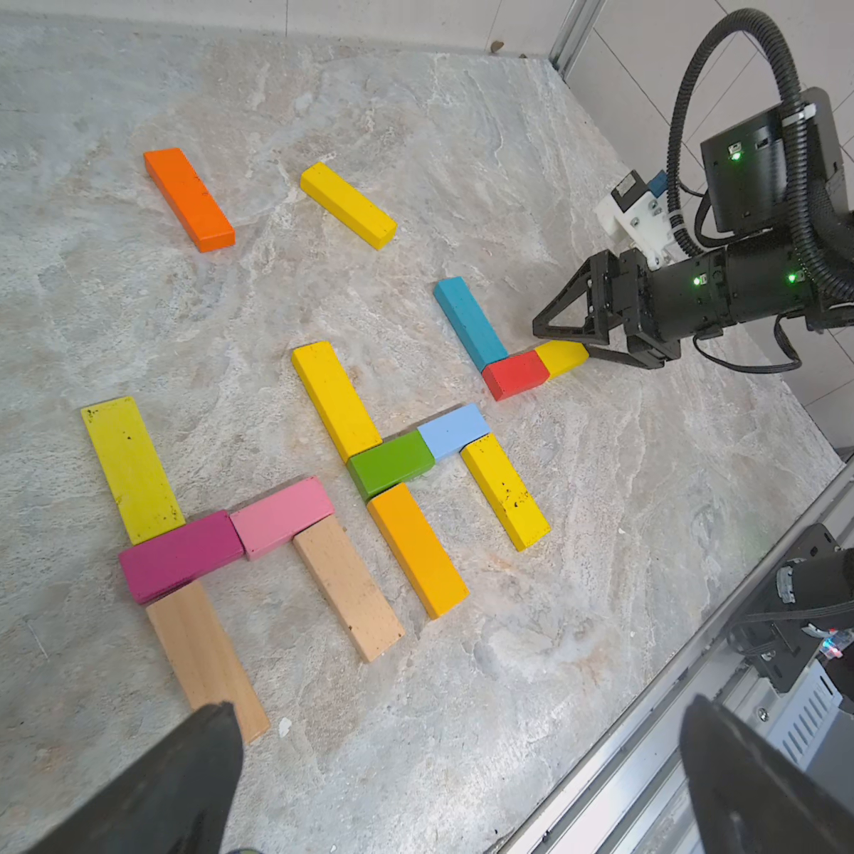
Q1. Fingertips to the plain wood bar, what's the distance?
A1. 23.0 cm

